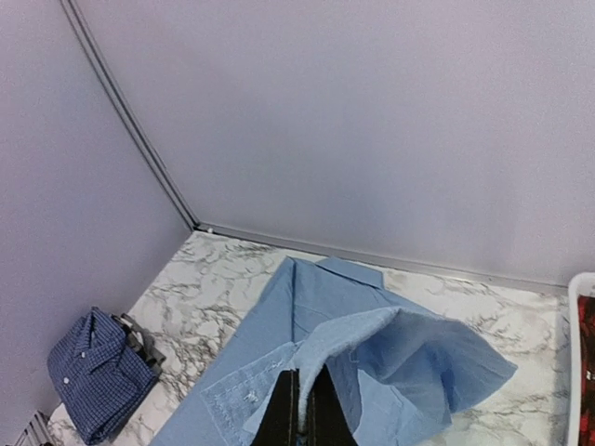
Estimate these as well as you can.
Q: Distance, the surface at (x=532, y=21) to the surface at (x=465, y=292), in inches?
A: Looks like 17.3 in.
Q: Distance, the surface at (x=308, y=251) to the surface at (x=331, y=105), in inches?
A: Looks like 13.8 in.
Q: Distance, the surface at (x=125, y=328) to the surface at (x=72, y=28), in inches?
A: Looks like 28.7 in.
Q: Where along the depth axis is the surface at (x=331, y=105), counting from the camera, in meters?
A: Somewhere near 0.453 m.
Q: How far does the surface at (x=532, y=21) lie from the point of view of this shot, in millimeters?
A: I'd estimate 229 mm.
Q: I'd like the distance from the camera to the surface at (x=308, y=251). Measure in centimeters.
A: About 70.8 cm from the camera.
